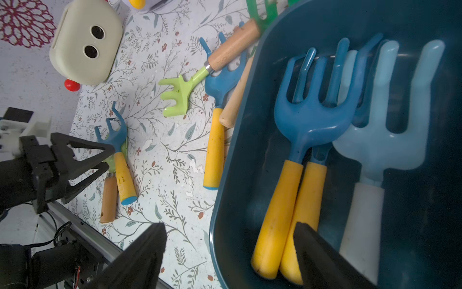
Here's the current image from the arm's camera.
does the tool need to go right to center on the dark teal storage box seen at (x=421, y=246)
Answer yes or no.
yes
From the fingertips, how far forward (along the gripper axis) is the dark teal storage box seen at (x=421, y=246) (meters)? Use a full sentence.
Measured along the approach axis, the fingertips are short of the dark teal storage box seen at (x=421, y=246) by 0.015 m.
